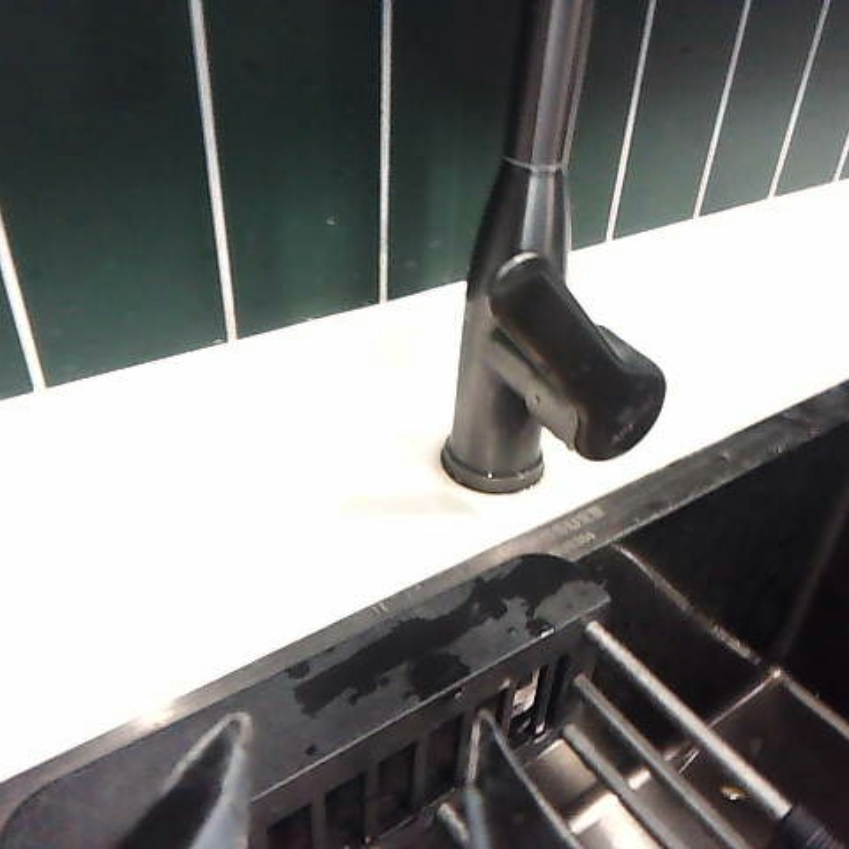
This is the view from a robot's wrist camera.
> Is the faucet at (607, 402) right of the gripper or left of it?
Right, judging by the image.
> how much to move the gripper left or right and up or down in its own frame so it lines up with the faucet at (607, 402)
Move 0.065 m to the right and 0.047 m down.
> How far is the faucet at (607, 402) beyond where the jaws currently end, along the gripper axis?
I'd say 0.182 m.
